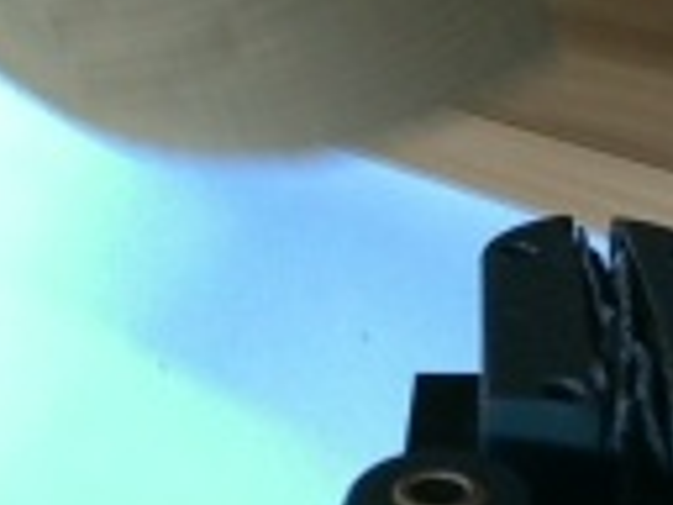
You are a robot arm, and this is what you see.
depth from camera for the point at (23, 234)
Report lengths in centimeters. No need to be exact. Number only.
43
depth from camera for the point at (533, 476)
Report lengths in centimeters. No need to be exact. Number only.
8
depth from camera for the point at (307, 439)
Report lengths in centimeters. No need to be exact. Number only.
33
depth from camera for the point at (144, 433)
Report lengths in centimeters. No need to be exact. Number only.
37
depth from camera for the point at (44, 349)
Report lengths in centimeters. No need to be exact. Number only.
41
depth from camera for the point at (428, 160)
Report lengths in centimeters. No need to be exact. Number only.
33
